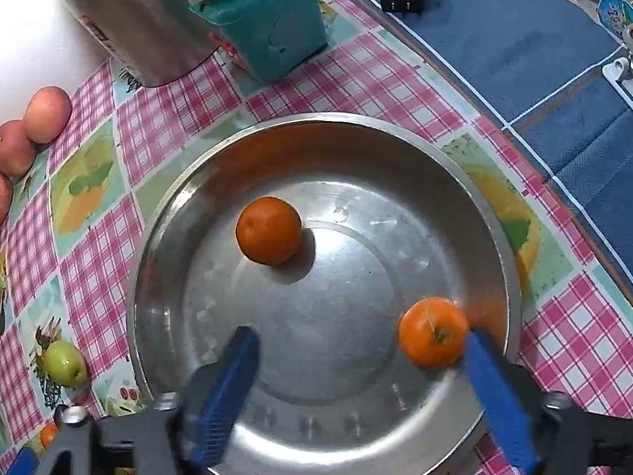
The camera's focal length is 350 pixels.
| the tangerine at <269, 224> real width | 4.0 cm |
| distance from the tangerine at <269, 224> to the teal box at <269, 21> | 14.2 cm |
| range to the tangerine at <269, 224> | 19.1 cm |
